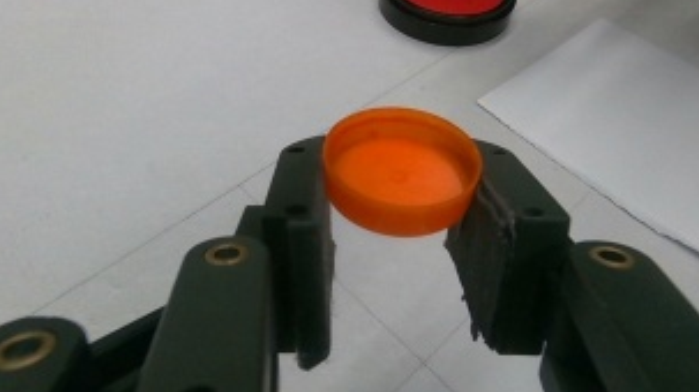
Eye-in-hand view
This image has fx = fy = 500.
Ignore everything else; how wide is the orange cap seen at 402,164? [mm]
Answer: Maybe 31mm.
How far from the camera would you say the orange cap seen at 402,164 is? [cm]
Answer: I'd estimate 10.6cm.
